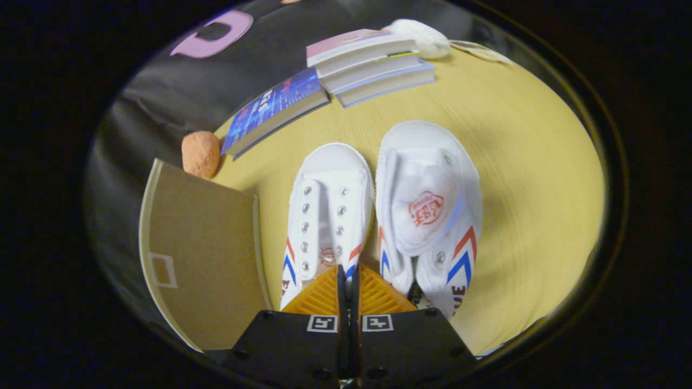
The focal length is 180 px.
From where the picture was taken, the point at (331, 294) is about 0.098 metres away.
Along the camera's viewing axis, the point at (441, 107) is 0.179 metres out.
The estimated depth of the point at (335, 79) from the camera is 0.198 metres.
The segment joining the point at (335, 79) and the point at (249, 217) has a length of 0.263 metres.
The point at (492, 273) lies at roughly 0.107 metres from the camera.
